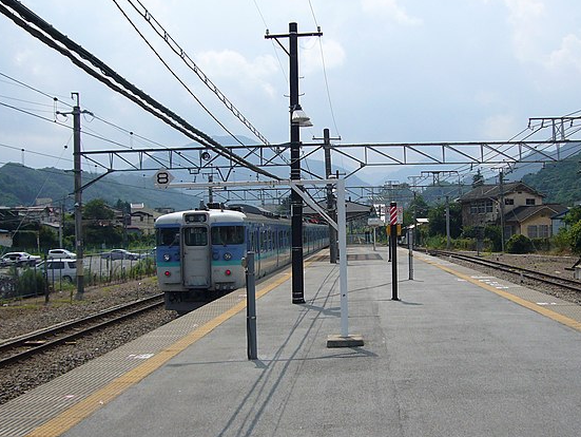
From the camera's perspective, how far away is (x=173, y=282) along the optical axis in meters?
17.1

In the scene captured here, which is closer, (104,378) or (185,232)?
(104,378)

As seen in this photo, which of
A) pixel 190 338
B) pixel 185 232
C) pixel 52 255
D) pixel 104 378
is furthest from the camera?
pixel 52 255

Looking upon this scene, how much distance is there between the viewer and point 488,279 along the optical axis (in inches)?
762

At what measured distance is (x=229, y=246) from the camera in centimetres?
1711

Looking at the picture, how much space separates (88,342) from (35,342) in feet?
3.12

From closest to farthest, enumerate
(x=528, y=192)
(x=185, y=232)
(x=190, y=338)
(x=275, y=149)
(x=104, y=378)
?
(x=104, y=378) < (x=190, y=338) < (x=185, y=232) < (x=275, y=149) < (x=528, y=192)

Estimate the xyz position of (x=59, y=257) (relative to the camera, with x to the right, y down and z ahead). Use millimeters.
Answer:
(-13040, 2209, 38085)

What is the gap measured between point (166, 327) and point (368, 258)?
77.4 feet

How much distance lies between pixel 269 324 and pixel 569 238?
30838mm

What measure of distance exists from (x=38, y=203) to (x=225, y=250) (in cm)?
6705

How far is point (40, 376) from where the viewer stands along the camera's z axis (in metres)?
9.58

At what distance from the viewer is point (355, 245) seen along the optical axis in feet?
219

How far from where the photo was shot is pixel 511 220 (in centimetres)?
5943

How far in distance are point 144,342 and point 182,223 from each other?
7463 millimetres

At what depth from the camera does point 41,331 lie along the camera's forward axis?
1319 cm

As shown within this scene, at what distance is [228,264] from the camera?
56.0ft

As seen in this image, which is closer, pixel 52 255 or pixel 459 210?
pixel 52 255

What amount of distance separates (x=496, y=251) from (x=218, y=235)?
34.6 metres

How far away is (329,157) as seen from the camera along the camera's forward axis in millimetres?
25596

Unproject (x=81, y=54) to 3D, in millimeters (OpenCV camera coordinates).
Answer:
(-2051, -1607, 6736)

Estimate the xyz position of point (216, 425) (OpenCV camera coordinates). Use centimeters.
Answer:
(-62, 173, 547)

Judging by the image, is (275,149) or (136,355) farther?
(275,149)
